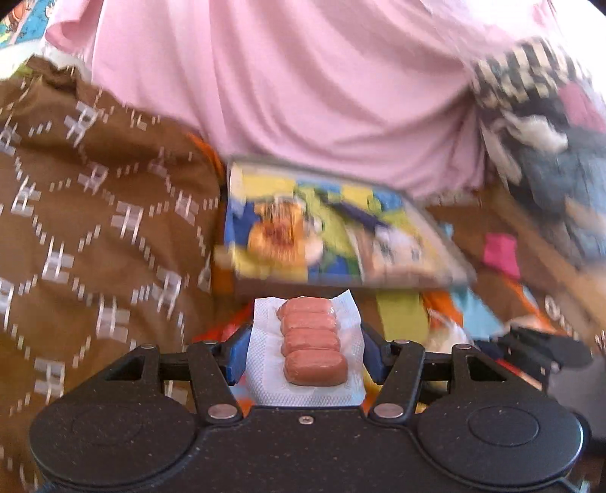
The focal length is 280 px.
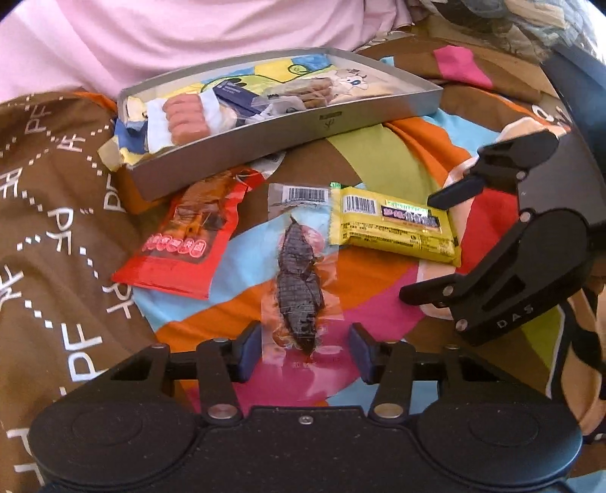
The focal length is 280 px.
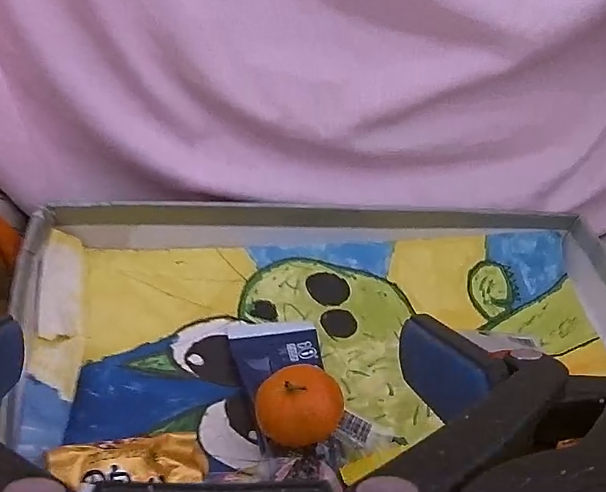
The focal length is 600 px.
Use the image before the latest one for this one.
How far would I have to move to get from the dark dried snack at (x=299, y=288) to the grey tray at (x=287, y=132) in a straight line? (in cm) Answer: 12.7 cm
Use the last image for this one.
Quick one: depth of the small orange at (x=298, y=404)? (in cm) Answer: 24.3 cm
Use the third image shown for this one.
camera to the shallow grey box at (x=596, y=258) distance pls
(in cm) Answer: 37.9 cm
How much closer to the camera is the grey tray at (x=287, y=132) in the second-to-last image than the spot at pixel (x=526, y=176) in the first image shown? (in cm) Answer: 21.7 cm
